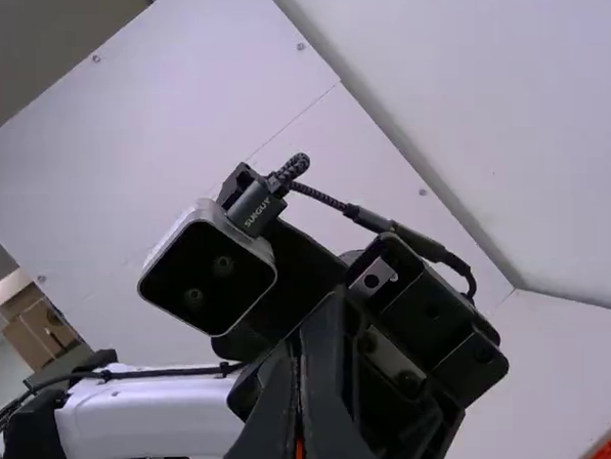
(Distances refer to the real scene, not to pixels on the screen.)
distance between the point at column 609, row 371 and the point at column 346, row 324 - 60.6 cm
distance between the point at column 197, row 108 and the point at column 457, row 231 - 62.9 cm
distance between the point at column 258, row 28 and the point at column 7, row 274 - 310.4 cm
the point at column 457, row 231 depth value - 89.8 cm
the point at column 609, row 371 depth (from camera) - 55.8 cm
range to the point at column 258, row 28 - 86.6 cm
